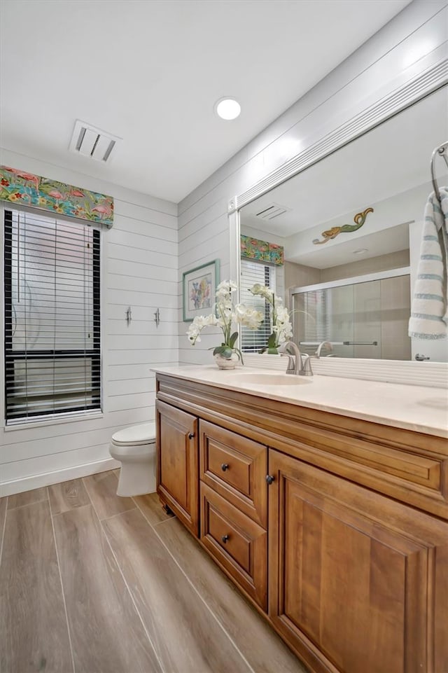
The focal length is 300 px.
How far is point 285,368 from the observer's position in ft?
5.92

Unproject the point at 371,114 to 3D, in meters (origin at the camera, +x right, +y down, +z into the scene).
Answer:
(0.67, -1.01, 1.34)

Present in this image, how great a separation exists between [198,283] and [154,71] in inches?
56.5

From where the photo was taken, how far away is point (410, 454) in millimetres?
666

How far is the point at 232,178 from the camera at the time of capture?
224cm

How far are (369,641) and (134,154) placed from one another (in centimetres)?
279

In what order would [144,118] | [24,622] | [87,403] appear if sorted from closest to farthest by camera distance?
[24,622] < [144,118] < [87,403]

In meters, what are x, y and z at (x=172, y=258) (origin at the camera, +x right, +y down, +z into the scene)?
(-0.51, -0.78, 2.96)

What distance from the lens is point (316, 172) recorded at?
1623 mm

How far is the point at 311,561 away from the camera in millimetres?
876

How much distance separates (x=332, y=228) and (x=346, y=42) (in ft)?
2.74

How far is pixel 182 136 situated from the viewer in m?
2.04

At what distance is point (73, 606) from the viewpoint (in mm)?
1226

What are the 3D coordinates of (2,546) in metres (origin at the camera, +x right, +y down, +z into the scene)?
(-1.18, 1.12, 1.58)

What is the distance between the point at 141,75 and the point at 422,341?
1.93 m

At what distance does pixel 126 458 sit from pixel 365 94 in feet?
8.09

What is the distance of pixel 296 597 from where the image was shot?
36.8 inches

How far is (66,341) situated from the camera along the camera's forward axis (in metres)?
2.41

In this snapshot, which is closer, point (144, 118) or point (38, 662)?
point (38, 662)

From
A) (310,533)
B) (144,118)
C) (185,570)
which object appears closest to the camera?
(310,533)

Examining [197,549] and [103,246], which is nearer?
[197,549]

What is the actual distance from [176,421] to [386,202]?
151 centimetres
